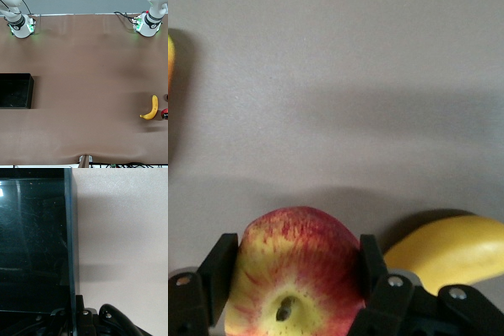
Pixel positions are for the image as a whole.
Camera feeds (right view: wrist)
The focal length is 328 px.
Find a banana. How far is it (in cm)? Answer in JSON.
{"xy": [467, 250], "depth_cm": 19.4}
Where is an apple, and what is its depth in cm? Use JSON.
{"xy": [295, 268], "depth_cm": 13.5}
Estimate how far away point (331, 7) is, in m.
0.216
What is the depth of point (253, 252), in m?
0.140
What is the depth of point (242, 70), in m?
0.225
